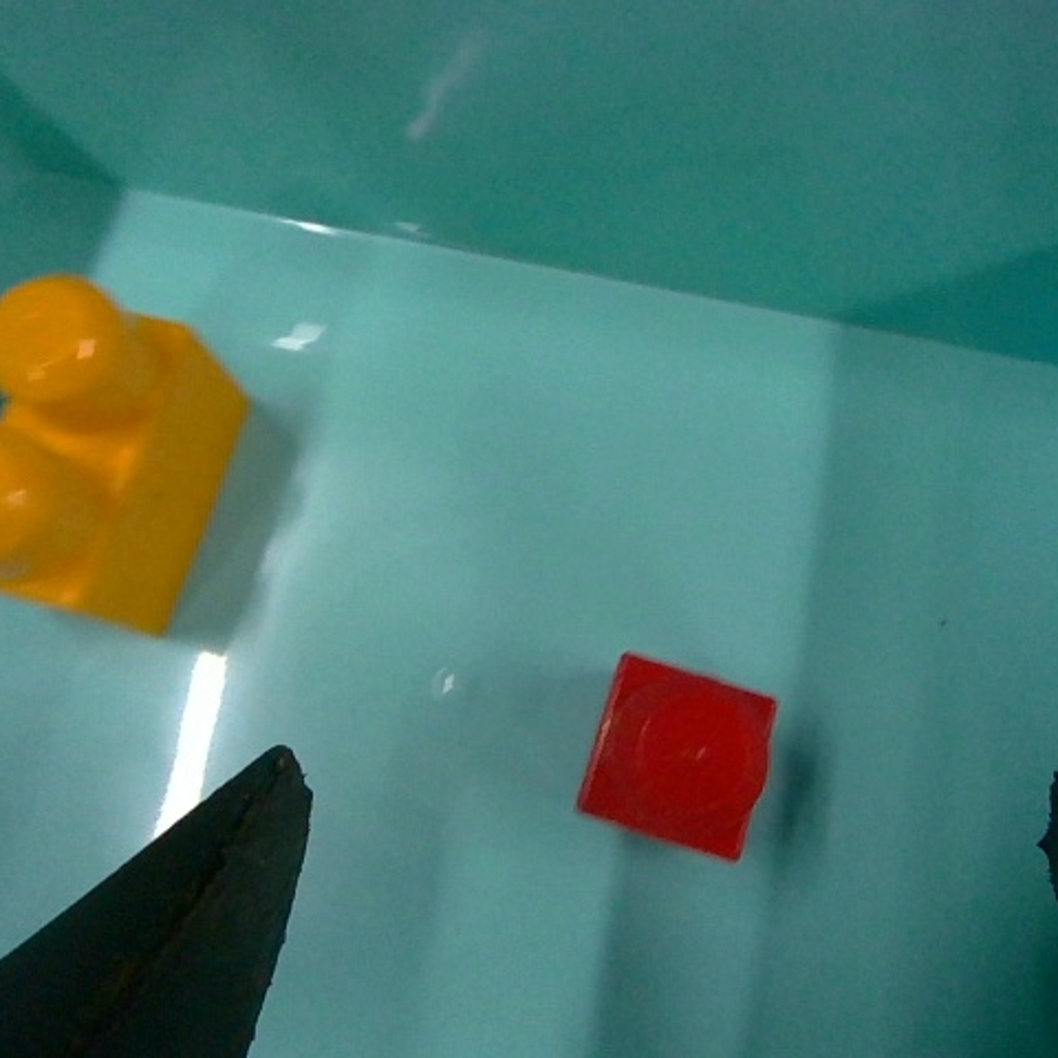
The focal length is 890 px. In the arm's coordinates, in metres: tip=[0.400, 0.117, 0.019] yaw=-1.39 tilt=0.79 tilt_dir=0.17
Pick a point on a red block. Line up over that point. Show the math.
Red block: at (679, 759)
Spot straight below the gripper: (645, 764)
Error right in the picture ≈ 0.005 m
Error up in the picture ≈ 0.001 m
Picture right, in the arm's axes = (cos(yaw), sin(yaw)) = (cos(-1.39), sin(-1.39)) = (0.180, -0.984)
Picture up, in the arm's axes = (-sin(yaw), cos(yaw)) = (0.984, 0.180)
Move = error right * picture right + error up * picture up = 0.005 * (0.180, -0.984) + 0.001 * (0.984, 0.180) = (0.002, -0.005) m
Target = tip + move = (0.400, 0.117) + (0.002, -0.005) = (0.402, 0.112) m
Length of the move = sqrt(0.002^2 + (-0.005)^2) = 0.005 m
Lined up already (within 0.02 m)? 0.005 < 0.02, so yes
